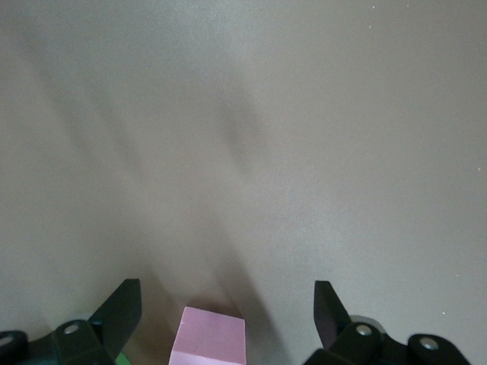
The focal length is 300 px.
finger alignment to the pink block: 2cm to the left, 8cm down
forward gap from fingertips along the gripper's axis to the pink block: 9cm
